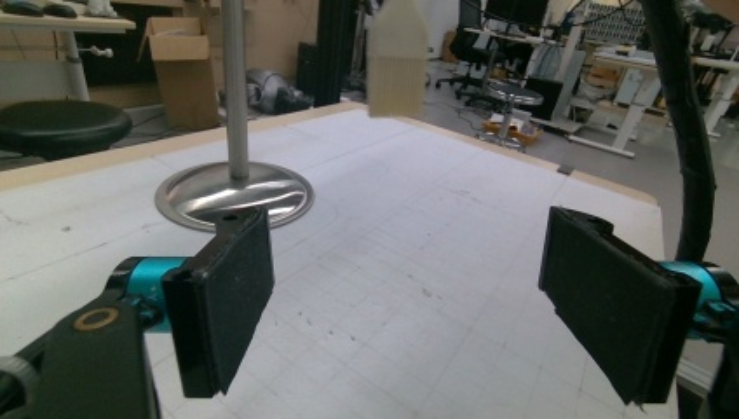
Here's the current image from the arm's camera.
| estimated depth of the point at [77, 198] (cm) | 33.4 |
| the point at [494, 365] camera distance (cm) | 23.4 |
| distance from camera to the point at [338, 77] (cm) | 154.9 |
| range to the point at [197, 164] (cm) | 42.3 |
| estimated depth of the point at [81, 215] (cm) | 31.3 |
